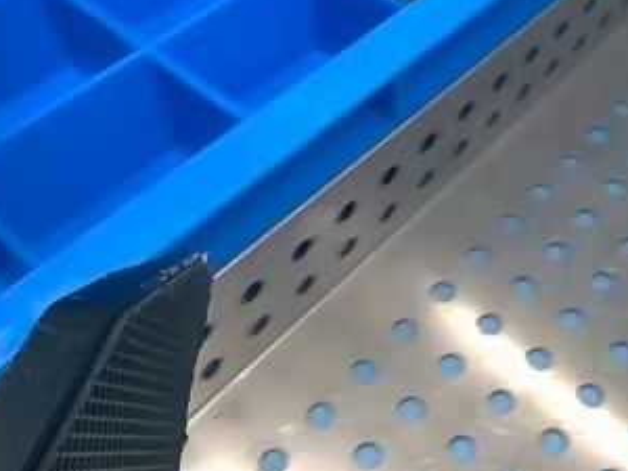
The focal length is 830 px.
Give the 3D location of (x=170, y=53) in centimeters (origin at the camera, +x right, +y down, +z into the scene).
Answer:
(-3.9, -5.0, 23.0)

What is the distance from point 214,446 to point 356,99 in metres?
0.089

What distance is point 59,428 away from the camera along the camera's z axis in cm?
6.7

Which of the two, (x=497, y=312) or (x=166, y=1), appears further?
(x=166, y=1)

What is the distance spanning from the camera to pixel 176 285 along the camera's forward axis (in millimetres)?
92

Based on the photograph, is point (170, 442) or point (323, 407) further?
point (323, 407)

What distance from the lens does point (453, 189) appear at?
0.801 feet

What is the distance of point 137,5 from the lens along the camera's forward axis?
0.280 meters

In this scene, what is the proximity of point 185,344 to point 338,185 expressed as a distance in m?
0.105

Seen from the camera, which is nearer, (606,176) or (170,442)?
(170,442)

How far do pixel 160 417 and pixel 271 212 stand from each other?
0.101m

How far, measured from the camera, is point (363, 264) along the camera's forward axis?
230mm

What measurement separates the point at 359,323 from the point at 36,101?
0.126m

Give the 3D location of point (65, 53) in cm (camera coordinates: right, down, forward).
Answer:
(-7.8, -5.8, 26.7)

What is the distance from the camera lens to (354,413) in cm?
20.6

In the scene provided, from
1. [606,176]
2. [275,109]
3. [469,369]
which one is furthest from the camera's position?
[606,176]

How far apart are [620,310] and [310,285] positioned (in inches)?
3.30

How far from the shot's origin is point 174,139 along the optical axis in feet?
0.799

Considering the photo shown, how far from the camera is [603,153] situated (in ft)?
0.820

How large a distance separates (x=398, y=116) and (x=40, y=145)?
9.1 cm

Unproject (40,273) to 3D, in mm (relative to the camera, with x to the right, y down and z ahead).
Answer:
(-51, 7, 161)

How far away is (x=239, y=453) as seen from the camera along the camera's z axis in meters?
0.202

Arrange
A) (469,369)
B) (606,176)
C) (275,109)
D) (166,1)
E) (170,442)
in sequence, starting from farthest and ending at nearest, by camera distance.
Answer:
1. (166,1)
2. (606,176)
3. (469,369)
4. (275,109)
5. (170,442)
